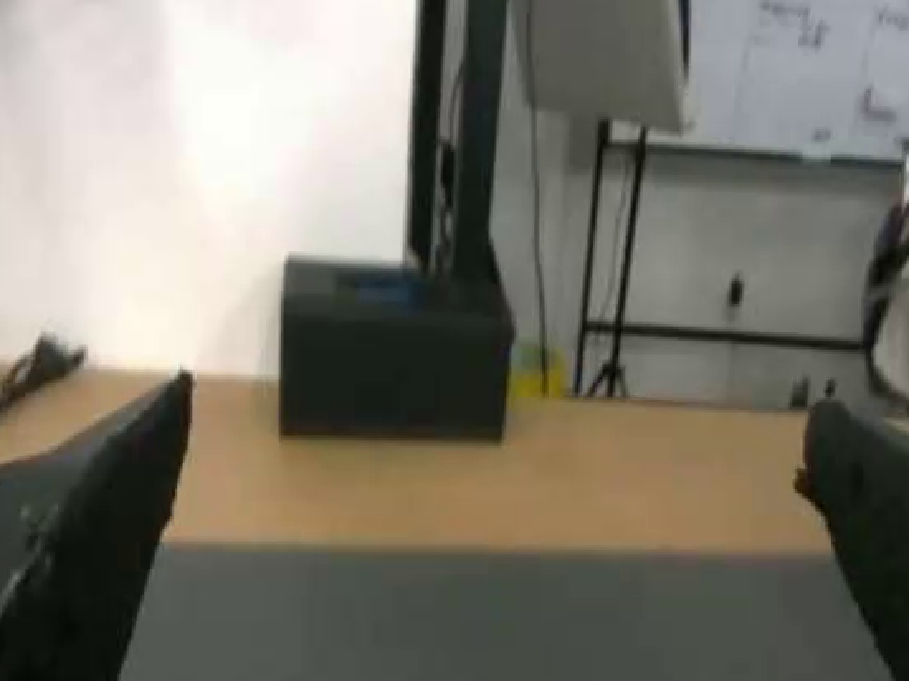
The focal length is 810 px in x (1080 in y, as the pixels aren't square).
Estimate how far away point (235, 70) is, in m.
0.735
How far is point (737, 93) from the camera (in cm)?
280.4
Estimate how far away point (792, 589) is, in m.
0.574
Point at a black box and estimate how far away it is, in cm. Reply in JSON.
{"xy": [394, 351], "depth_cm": 68.4}
